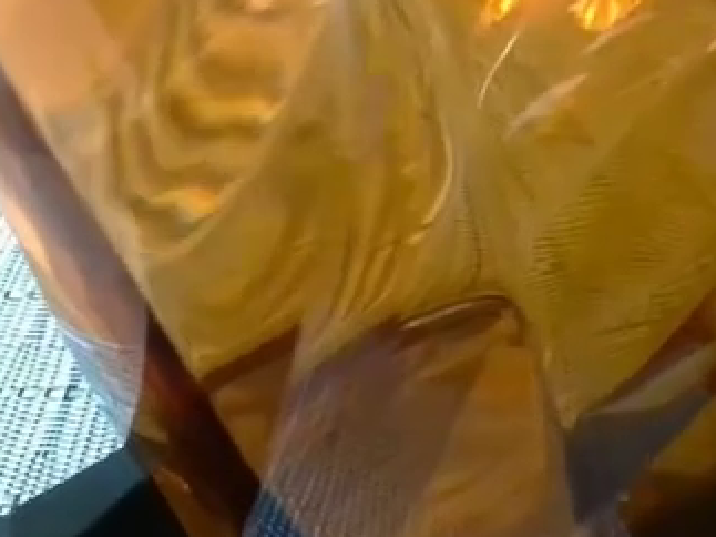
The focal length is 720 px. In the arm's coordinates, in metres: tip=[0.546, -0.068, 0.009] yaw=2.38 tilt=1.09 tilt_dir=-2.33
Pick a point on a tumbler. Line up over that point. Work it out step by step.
Tumbler: pixel (477, 287)
Going straight down, the gripper lands at: (437, 465)
Error right in the image ≈ 0.000 m
Error up in the image ≈ -0.016 m (as if seen from straight overhead; perspective puts the point's pixel above the landing spot)
Image right, in the arm's axes = (cos(yaw), sin(yaw)) = (cos(2.38), sin(2.38)) = (-0.724, 0.690)
Image up, in the arm's axes = (-sin(yaw), cos(yaw)) = (-0.690, -0.724)
Move = error right × image right + error up × image up = 0.000 × (-0.724, 0.690) + (-0.016) × (-0.690, -0.724) = (0.011, 0.012) m
Target = tip + move = (0.546, -0.068) + (0.011, 0.012) = (0.557, -0.056) m
Distance to move = √(0.011² + 0.012²) = 0.016 m
Lined up already (within 0.02 m)? 0.016 < 0.02, so yes
